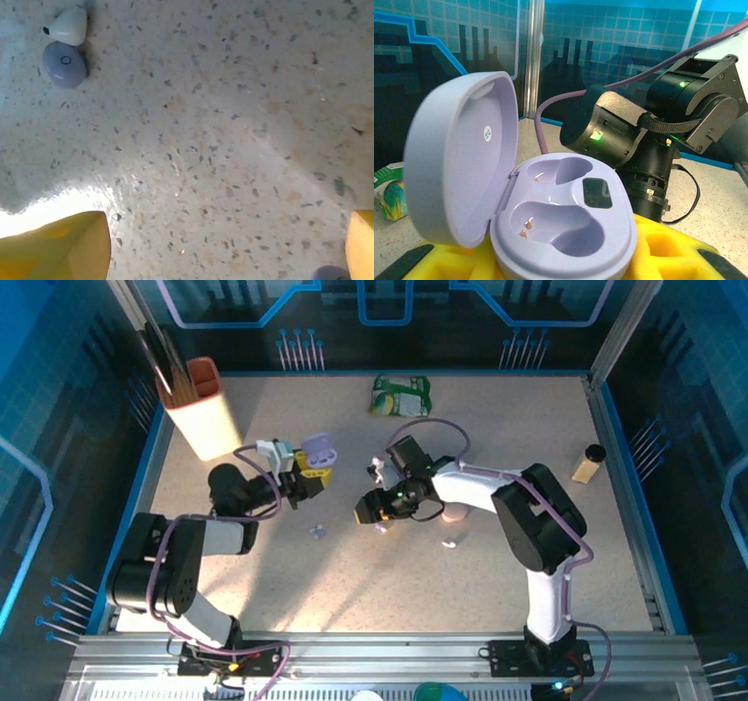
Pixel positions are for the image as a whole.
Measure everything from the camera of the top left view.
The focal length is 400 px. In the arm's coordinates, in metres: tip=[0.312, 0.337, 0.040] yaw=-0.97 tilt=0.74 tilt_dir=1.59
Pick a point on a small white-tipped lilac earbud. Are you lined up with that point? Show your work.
Small white-tipped lilac earbud: pixel (65, 54)
Where the gripper would land if lowered vertically: (286, 196)
Error right in the picture ≈ -0.095 m
Error up in the picture ≈ 0.042 m
Picture right, in the arm's axes = (cos(yaw), sin(yaw)) = (cos(-0.97), sin(-0.97)) = (0.565, -0.825)
Picture up, in the arm's axes = (-sin(yaw), cos(yaw)) = (0.825, 0.565)
Move = error right × picture right + error up × picture up = -0.095 × (0.565, -0.825) + 0.042 × (0.825, 0.565) = (-0.019, 0.102) m
Goal = tip + move = (0.312, 0.337) + (-0.019, 0.102) = (0.293, 0.439) m
Length of the move = √((-0.019)² + 0.102²) = 0.104 m
Lined up (within 0.02 m)? 0.104 ≥ 0.02, so no
